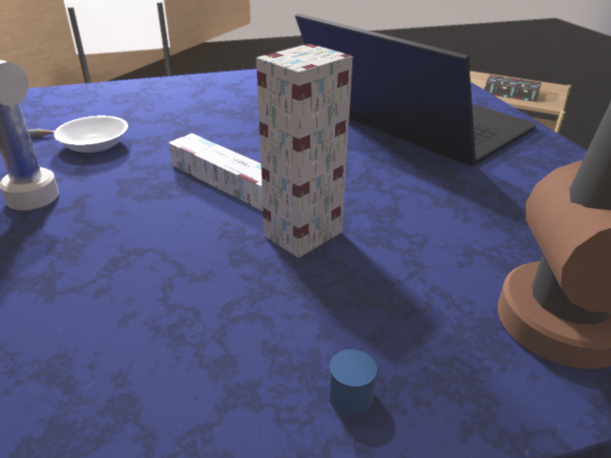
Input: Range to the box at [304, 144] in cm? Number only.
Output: 54.2
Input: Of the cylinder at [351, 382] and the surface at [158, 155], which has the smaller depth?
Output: cylinder at [351, 382]
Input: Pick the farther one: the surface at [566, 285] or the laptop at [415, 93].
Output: laptop at [415, 93]
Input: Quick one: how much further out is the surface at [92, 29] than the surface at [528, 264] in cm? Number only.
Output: 177.7
